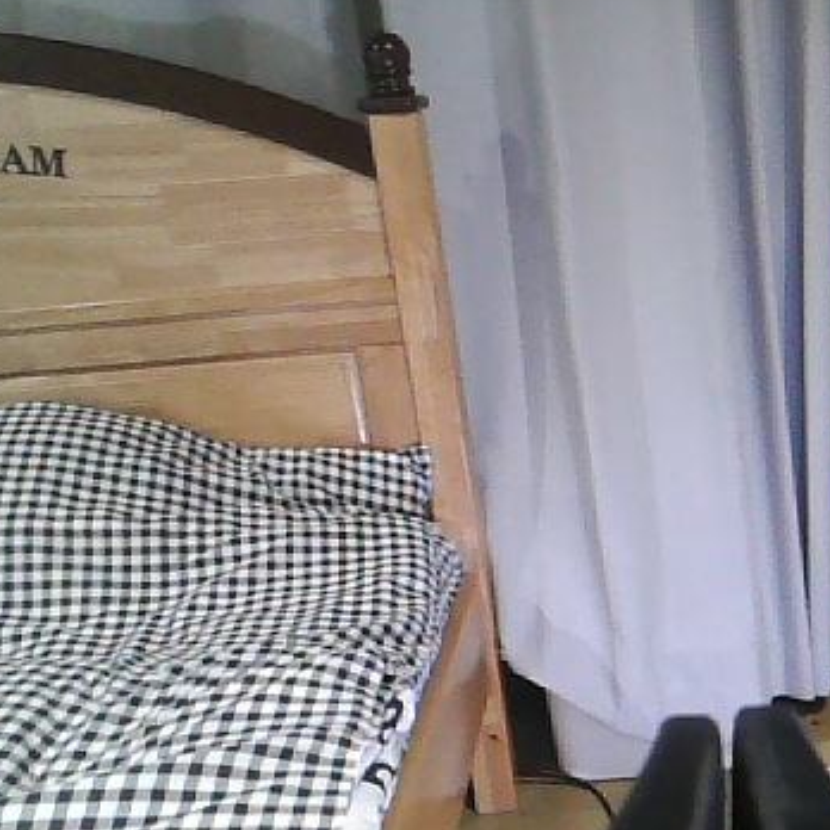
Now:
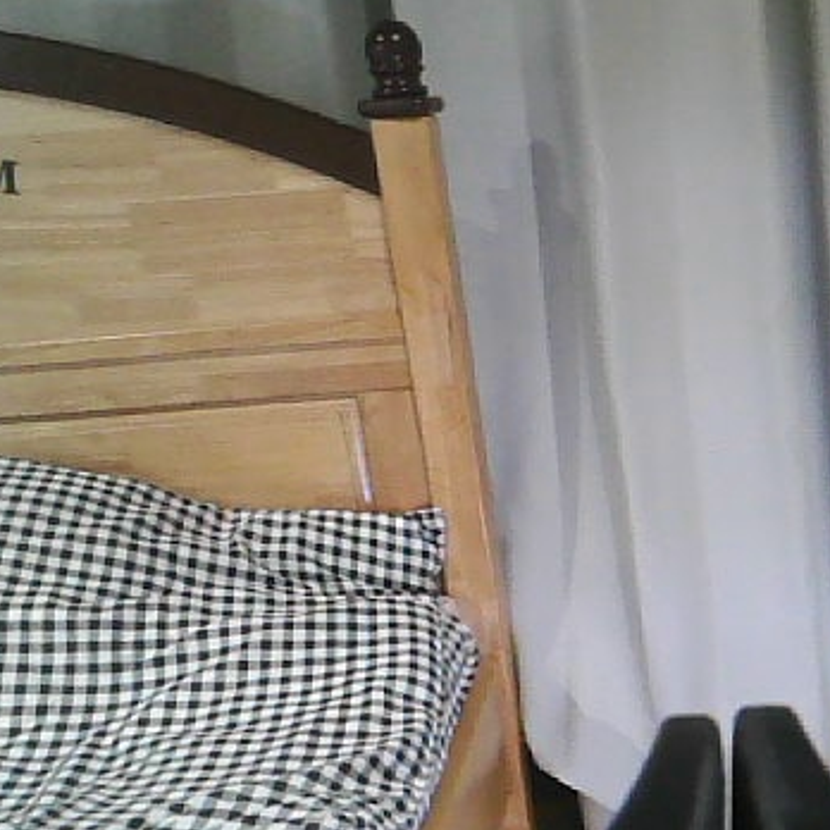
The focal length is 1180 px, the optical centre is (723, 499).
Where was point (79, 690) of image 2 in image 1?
[135, 585]
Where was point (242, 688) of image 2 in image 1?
[271, 582]
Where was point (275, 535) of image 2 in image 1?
[287, 467]
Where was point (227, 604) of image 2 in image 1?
[253, 519]
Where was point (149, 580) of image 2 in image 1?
[185, 501]
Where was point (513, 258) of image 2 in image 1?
[487, 234]
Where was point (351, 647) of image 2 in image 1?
[359, 552]
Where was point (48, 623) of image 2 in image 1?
[106, 532]
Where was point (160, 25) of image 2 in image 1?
[184, 34]
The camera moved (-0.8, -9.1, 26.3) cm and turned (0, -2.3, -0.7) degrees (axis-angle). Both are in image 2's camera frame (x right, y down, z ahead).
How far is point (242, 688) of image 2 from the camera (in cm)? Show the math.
Same point in image 1: (271, 582)
Lens distortion: small
Without the rotation = (271, 582) rotated by (0, 2.3, 0.7) degrees = (324, 576)
Shift in y = 576 - 688 = -112 px
Pixels from centre = 576 - 499 = 77 px
Depth = (focal length · move down - pixels from centre · move ahead) / shift = (1180 · (-9.1) - 77 · 26.3) / (-112) = (-10738 - 2025.1) / (-112) = -12763.1 / (-112) = 114.0 cm
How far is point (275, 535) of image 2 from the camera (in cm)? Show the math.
Same point in image 1: (287, 467)
Lens distortion: small
Without the rotation = (287, 467) rotated by (0, 2.3, 0.7) degrees = (340, 462)
Shift in y = 462 - 535 = -73 px
Pixels from centre = 462 - 499 = -37 px
Depth = (focal length · move down - pixels from centre · move ahead) / shift = (1180 · (-9.1) - (-37) · 26.3) / (-73) = (-10738 - (-973.1)) / (-73) = -9764.9 / (-73) = 133.8 cm
